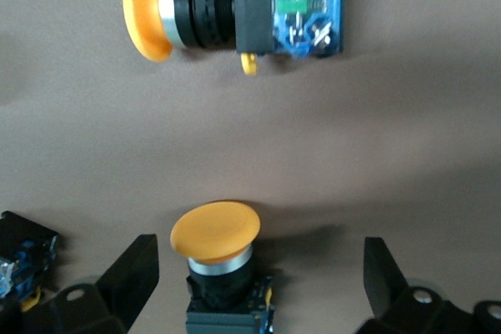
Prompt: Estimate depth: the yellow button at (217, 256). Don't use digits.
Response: Fifteen centimetres.

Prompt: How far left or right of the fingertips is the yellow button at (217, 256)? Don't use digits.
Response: Left by two centimetres.

